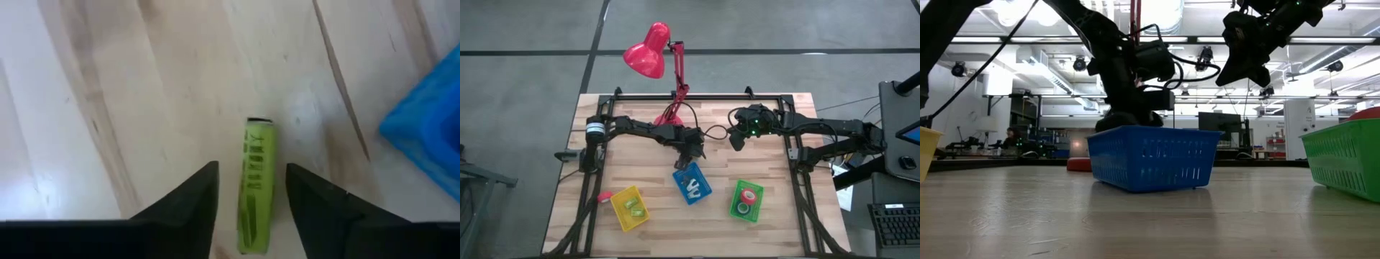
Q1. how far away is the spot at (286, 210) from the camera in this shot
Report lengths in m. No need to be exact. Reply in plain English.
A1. 0.11 meters or so.

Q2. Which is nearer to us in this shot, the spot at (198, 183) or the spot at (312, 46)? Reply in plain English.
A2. The spot at (198, 183) is in front.

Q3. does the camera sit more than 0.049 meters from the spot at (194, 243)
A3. Yes.

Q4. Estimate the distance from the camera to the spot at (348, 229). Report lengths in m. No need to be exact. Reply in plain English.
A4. 0.06 meters, roughly.

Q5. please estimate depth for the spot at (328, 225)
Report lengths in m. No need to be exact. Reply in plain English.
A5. About 0.07 meters.

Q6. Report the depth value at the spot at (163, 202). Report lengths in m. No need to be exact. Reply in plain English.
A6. Approximately 0.07 meters.

